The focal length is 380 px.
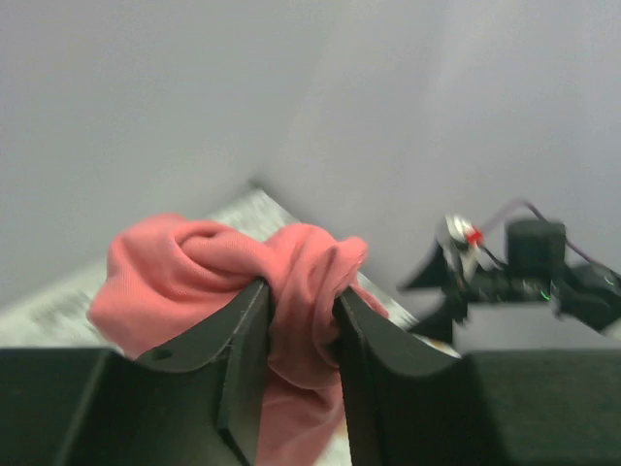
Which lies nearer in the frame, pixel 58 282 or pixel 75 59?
pixel 75 59

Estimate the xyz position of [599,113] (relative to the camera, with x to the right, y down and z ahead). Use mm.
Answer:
(498, -207, 632)

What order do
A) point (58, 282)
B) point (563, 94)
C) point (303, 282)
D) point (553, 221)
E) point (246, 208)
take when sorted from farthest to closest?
point (246, 208) → point (563, 94) → point (58, 282) → point (553, 221) → point (303, 282)

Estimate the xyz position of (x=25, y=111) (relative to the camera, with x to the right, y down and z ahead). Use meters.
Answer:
(-0.276, -0.125, 0.374)

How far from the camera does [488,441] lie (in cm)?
2.9

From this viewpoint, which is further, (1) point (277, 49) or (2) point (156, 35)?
(1) point (277, 49)

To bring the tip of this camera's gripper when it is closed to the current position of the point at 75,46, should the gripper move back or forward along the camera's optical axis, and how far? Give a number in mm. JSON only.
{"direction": "forward", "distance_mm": 223}

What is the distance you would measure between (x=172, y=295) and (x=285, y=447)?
0.08 meters

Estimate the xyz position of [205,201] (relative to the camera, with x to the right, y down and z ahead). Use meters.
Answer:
(-0.213, -0.076, 0.830)

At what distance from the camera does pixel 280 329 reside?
12.8 centimetres

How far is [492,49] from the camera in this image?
677mm

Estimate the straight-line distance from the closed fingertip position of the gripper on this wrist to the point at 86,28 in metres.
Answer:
0.38

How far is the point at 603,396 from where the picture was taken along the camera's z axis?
0.03 meters

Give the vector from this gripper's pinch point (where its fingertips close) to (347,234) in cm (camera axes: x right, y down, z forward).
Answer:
(11.7, -2.3, 82.7)

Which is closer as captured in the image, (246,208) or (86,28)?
(86,28)

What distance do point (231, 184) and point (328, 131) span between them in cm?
26.1

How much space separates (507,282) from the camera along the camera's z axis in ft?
1.68

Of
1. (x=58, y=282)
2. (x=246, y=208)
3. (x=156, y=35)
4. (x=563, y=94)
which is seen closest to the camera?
(x=156, y=35)

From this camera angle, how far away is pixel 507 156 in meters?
0.73

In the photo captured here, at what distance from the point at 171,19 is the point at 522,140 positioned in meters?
0.63

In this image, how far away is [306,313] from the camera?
0.13 m

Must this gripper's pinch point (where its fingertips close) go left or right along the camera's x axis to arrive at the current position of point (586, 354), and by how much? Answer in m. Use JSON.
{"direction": "right", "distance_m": 0.026}

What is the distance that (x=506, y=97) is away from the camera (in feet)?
2.28

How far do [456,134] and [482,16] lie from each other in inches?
8.17

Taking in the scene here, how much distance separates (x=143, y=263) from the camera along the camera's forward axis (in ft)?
0.44

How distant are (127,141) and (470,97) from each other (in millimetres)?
615

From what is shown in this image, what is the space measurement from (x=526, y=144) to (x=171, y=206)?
2.234ft
